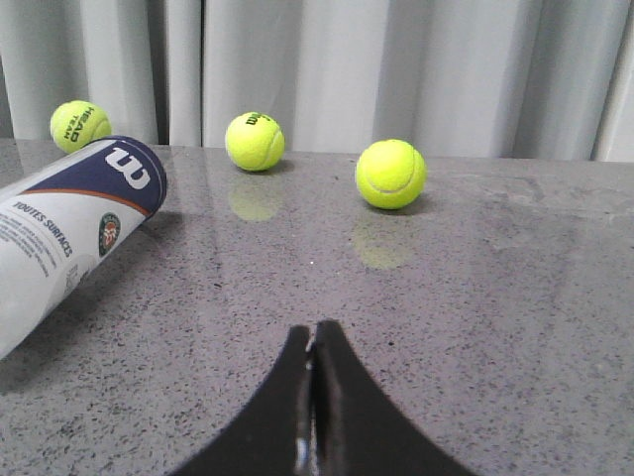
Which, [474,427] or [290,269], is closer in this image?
[474,427]

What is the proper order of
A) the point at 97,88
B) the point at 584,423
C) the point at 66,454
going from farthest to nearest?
the point at 97,88 → the point at 584,423 → the point at 66,454

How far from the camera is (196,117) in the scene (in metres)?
0.663

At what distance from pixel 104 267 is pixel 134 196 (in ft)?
0.180

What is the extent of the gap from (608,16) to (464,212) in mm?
336

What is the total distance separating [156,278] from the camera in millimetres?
342

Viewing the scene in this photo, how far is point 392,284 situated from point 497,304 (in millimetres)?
70

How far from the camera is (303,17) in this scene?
618mm

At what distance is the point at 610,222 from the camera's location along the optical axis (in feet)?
1.525

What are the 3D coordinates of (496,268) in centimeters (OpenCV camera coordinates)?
(13.9, 3.2, 37.2)

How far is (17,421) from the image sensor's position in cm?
22.2

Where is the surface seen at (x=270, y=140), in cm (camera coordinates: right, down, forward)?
(-4.9, -9.8, 55.4)

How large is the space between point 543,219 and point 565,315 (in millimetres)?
176

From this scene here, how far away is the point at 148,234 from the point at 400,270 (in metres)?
0.209

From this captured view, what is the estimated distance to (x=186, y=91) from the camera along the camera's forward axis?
644mm

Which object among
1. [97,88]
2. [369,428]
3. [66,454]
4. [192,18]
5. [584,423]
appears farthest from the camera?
[97,88]

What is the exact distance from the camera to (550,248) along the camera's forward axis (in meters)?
0.407

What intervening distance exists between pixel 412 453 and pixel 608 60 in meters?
0.698

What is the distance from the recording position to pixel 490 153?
673 mm

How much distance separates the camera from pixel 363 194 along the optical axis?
0.469 metres

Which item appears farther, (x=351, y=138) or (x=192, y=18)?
(x=351, y=138)

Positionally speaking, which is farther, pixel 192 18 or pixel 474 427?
pixel 192 18

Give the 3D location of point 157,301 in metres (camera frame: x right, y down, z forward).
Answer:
(-0.101, 0.048, 0.314)
